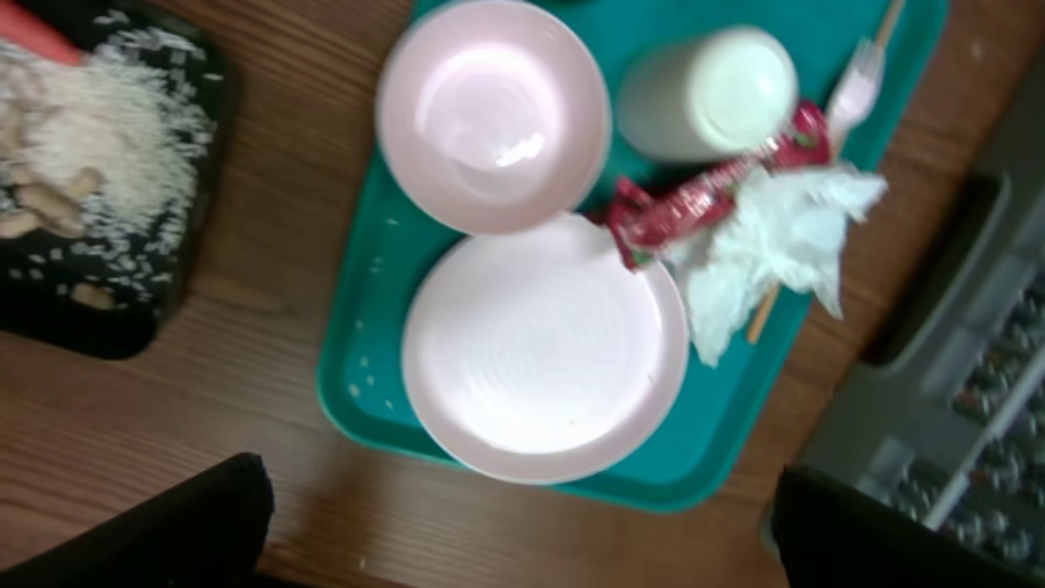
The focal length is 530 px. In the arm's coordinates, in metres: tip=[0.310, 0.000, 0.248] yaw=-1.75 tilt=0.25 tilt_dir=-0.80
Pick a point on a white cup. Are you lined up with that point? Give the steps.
White cup: at (709, 95)
Where the gripper would land: (465, 253)
Offset right in the picture: about 0.112 m
Offset up in the picture: about 0.086 m
Picture right, in the arm's axes = (cos(yaw), sin(yaw)) = (cos(-1.75), sin(-1.75)) = (-0.178, -0.984)
Picture up, in the arm's axes = (-sin(yaw), cos(yaw)) = (0.984, -0.178)
Move = offset right * picture right + offset up * picture up = 0.112 * (-0.178, -0.984) + 0.086 * (0.984, -0.178) = (0.065, -0.126) m
Goal = tip + move = (0.310, 0.000) + (0.065, -0.126) = (0.375, -0.126) m
Distance to move = sqrt(0.065^2 + (-0.126)^2) = 0.142 m
Lined up (within 0.02 m)? 0.142 >= 0.02, so no
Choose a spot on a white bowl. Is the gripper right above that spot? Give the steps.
White bowl: at (495, 123)
Where the gripper would land: (465, 253)
Offset right in the picture: about 0.020 m
Offset up in the picture: about 0.077 m
Picture right, in the arm's axes = (cos(yaw), sin(yaw)) = (cos(-1.75), sin(-1.75)) = (-0.178, -0.984)
Picture up, in the arm's axes = (-sin(yaw), cos(yaw)) = (0.984, -0.178)
Move = offset right * picture right + offset up * picture up = 0.020 * (-0.178, -0.984) + 0.077 * (0.984, -0.178) = (0.072, -0.033) m
Goal = tip + move = (0.310, 0.000) + (0.072, -0.033) = (0.382, -0.033) m
Distance to move = sqrt(0.072^2 + (-0.033)^2) = 0.079 m
Lined up (within 0.02 m)? 0.079 >= 0.02, so no
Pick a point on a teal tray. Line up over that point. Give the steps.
Teal tray: at (673, 472)
Where the gripper would land: (465, 253)
Offset right in the picture: about 0.157 m
Offset up in the picture: about -0.175 m
Picture right, in the arm's axes = (cos(yaw), sin(yaw)) = (cos(-1.75), sin(-1.75)) = (-0.178, -0.984)
Picture up, in the arm's axes = (-sin(yaw), cos(yaw)) = (0.984, -0.178)
Move = offset right * picture right + offset up * picture up = 0.157 * (-0.178, -0.984) + (-0.175) * (0.984, -0.178) = (-0.200, -0.123) m
Goal = tip + move = (0.310, 0.000) + (-0.200, -0.123) = (0.110, -0.123) m
Distance to move = sqrt((-0.200)^2 + (-0.123)^2) = 0.235 m
Lined up already (within 0.02 m)? 0.235 >= 0.02, so no
